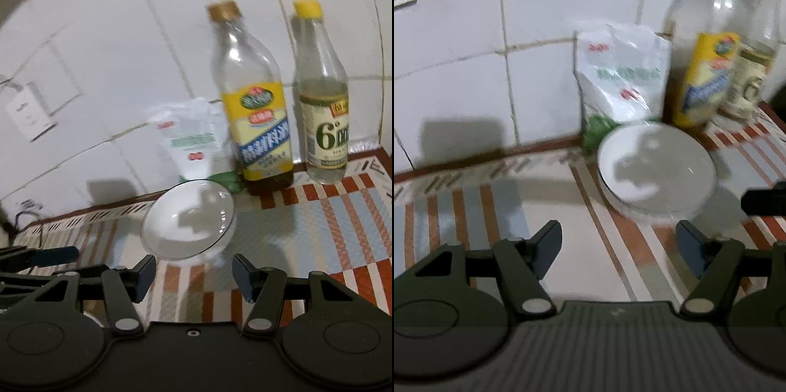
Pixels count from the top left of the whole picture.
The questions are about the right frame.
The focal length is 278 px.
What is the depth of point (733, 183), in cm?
34.0
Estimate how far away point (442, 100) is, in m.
0.26
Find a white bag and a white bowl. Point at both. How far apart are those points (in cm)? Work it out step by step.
White bag: at (625, 76), depth ~ 31.3 cm
White bowl: at (655, 168), depth ~ 30.4 cm
Gap across the image ~ 11.2 cm
Depth gap = 31.3 - 30.4 = 0.9 cm
Distance = sqrt(gap across the image**2 + depth gap**2) = sqrt(11.2**2 + 0.9**2) = 11.2 cm
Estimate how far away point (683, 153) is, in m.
0.30
